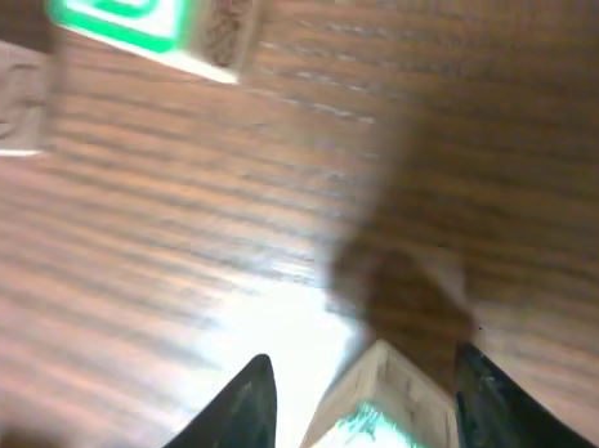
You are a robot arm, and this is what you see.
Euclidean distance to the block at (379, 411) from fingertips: 0.01 m
